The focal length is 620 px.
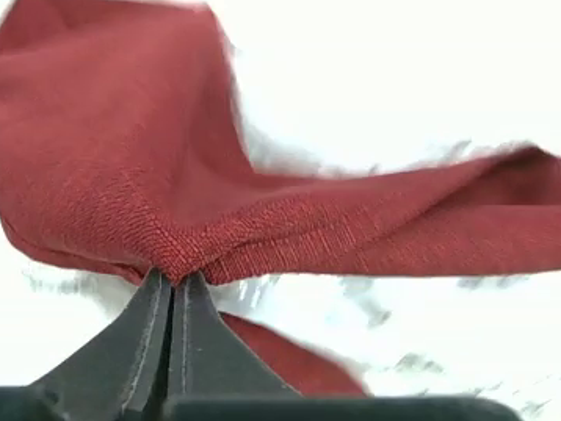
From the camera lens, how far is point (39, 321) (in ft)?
1.21

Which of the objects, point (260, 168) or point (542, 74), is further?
point (542, 74)

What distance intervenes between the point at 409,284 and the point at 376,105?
0.416ft

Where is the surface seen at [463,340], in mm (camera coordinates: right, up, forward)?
(124, -89, 439)

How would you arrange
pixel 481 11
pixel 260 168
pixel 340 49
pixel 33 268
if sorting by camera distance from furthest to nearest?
pixel 481 11 → pixel 340 49 → pixel 260 168 → pixel 33 268

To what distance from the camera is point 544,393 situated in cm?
44.9

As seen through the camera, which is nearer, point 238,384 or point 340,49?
point 238,384

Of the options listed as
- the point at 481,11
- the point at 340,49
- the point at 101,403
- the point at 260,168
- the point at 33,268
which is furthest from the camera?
the point at 481,11

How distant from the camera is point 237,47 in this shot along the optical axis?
423mm

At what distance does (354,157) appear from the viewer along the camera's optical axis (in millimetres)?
435

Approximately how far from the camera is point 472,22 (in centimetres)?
47.4

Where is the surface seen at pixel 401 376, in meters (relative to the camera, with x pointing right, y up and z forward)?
(0.080, -0.111, 0.424)

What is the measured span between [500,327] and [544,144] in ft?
0.46

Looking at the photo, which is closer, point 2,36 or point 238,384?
point 238,384

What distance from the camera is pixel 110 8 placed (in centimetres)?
40.3

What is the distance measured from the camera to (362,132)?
440mm

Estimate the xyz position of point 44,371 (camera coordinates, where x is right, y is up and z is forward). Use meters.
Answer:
(-0.146, -0.100, 0.366)

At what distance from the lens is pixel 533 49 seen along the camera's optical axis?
19.06 inches

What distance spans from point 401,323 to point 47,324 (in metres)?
0.23

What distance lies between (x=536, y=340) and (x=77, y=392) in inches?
17.14

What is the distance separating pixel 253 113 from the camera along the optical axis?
419mm

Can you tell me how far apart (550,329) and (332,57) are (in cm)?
24.6

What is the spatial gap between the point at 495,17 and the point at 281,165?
205mm
